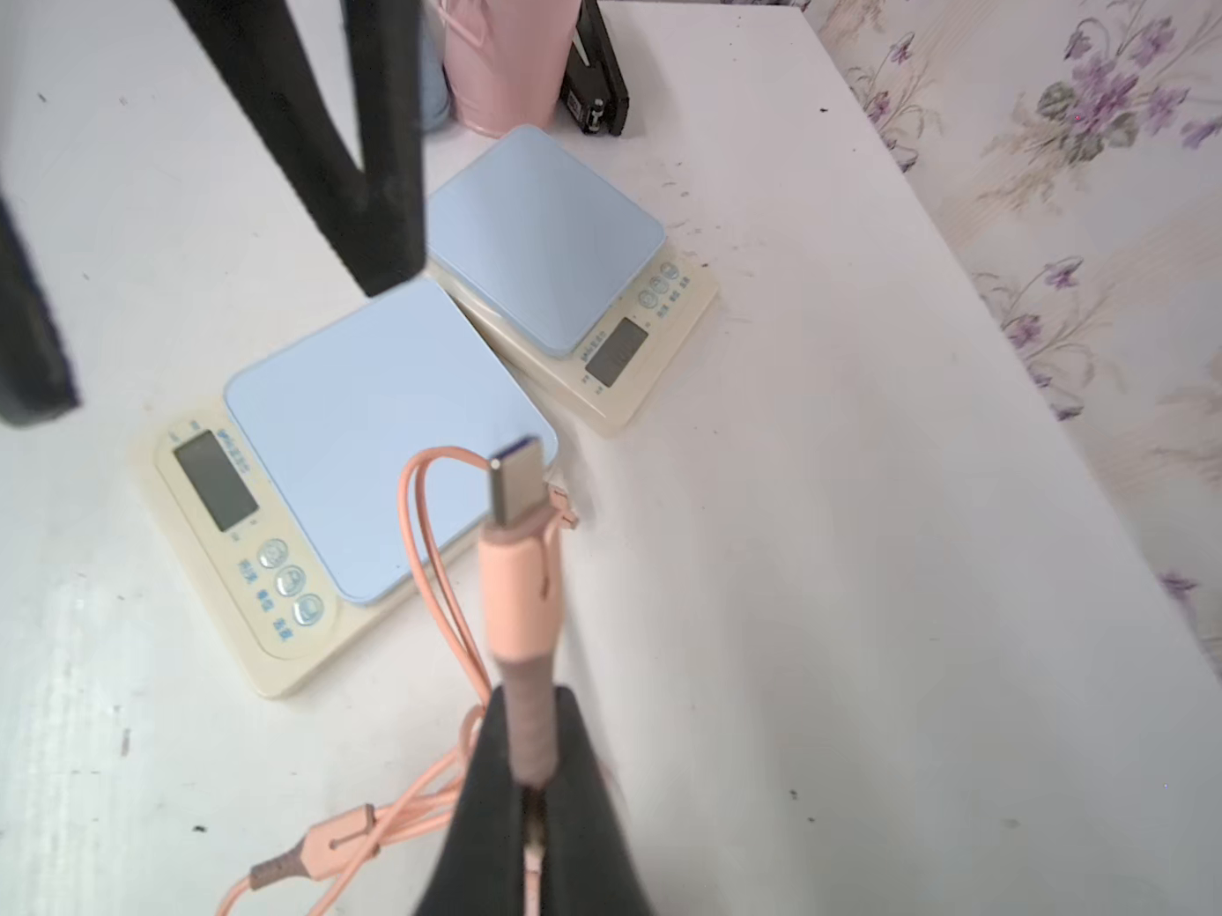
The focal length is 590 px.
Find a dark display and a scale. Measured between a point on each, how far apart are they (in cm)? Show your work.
Dark display: pixel (206, 466), depth ≈ 28.2 cm
Scale: pixel (270, 473), depth ≈ 27.5 cm
Offset in the image plane ≈ 3.4 cm
Depth offset = 28.2 - 27.5 = 0.7 cm
Straight-line distance = √(offset in the image plane² + depth offset²) = √(3.4² + 0.7²) = 3.5 cm
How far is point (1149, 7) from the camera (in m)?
0.374
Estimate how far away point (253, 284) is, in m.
0.356
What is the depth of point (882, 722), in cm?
30.7
